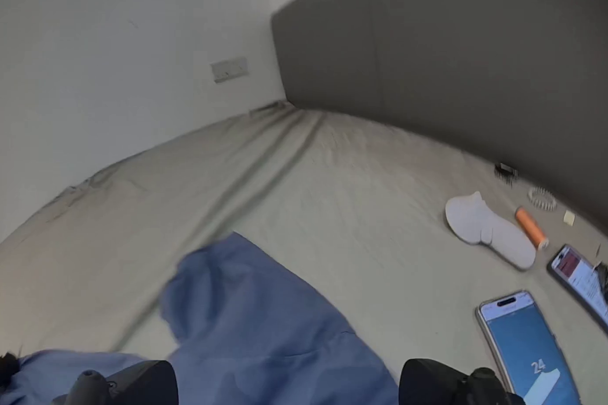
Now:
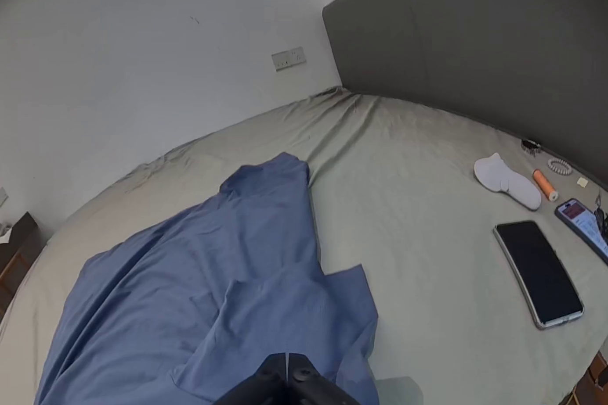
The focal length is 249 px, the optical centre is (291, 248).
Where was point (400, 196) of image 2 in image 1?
[344, 257]
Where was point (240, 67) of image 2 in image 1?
[175, 78]
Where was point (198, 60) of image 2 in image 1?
[132, 70]
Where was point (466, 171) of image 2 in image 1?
[433, 213]
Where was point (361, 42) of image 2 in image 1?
[309, 51]
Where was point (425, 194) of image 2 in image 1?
[379, 252]
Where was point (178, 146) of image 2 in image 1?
[107, 167]
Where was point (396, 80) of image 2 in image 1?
[344, 93]
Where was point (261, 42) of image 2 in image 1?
[201, 51]
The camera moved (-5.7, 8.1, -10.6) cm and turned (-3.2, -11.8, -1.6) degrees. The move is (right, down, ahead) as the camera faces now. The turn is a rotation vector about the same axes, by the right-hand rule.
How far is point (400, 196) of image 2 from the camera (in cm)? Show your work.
In image 1: (344, 257)
Lens distortion: too large to triangulate
Estimated depth: about 37.2 cm
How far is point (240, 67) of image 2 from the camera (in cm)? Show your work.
In image 1: (175, 78)
Lens distortion: too large to triangulate
Estimated depth: about 107.4 cm
